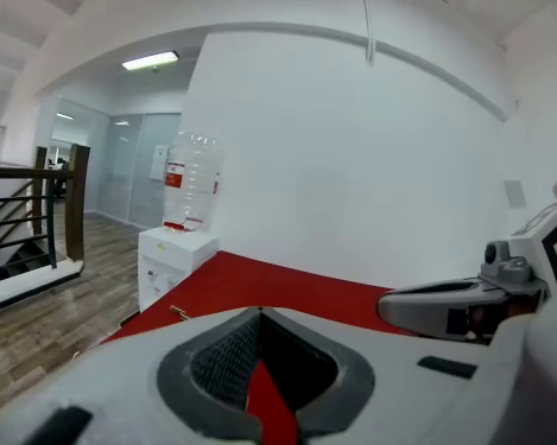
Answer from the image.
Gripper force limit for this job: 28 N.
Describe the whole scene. The view looks past a gripper over a red surface set against a white wall, with part of a robotic device on the right. On the left, a white water dispenser holds a large clear bottle. Beyond it are a wooden floor, a dark railing and glass partitions under a ceiling light.
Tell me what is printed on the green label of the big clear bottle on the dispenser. The label on that bottle is red and white, not green, and its text is too blurry to read.
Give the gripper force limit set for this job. 28 N
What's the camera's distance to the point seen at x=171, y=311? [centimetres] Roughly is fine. 42 centimeters
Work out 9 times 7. 63
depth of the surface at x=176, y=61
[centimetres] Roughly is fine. 211 centimeters
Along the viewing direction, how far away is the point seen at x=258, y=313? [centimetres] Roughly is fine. 10 centimeters
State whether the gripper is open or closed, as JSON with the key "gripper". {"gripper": "open"}
